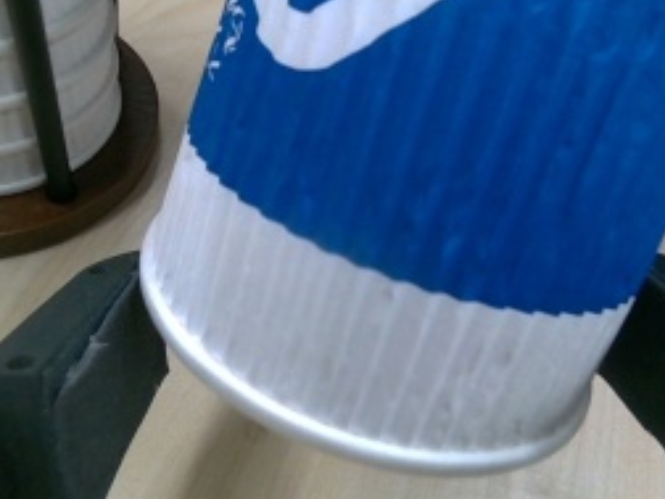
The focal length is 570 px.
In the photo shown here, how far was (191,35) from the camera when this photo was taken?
23.6 centimetres

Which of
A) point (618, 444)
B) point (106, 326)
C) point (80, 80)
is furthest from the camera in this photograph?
point (618, 444)

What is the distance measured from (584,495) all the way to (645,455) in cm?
2.8

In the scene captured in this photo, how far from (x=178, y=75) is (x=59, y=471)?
0.182m

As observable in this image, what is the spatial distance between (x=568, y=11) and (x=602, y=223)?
0.021 m

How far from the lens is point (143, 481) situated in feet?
0.444

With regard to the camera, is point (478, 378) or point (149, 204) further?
point (149, 204)

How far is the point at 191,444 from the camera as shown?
143mm

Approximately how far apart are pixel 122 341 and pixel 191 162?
29mm

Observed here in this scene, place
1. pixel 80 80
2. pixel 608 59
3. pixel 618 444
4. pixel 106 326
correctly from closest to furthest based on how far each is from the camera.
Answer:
pixel 608 59 < pixel 106 326 < pixel 80 80 < pixel 618 444

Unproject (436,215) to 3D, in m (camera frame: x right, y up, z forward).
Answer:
(0.010, 0.003, 0.056)

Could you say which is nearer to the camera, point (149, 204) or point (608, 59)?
point (608, 59)

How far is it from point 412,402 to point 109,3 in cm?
14.1

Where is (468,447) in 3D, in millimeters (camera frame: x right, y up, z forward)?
(15, -22, 65)

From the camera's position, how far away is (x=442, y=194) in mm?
55

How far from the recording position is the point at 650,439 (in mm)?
179

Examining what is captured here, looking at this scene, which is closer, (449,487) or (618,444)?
(449,487)

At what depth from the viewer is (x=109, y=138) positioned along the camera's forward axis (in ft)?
0.583

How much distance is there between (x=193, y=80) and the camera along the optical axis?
22.1 cm

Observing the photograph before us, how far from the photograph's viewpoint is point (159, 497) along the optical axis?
0.134 meters

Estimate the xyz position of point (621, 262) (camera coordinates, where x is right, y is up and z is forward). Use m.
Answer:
(0.031, -0.001, 0.061)

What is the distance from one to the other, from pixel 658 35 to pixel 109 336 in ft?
0.231

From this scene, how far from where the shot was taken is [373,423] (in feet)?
0.205
